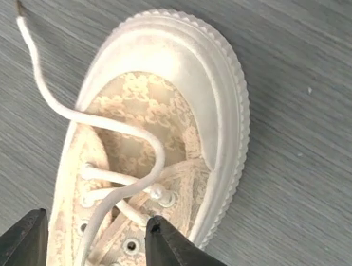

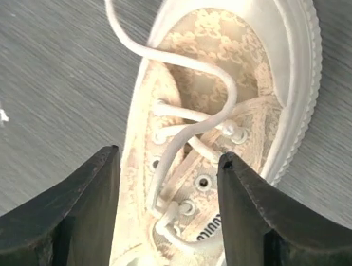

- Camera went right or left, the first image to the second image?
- Left
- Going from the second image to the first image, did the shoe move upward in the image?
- No
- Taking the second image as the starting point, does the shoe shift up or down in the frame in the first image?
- Down
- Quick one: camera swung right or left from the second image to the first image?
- Right
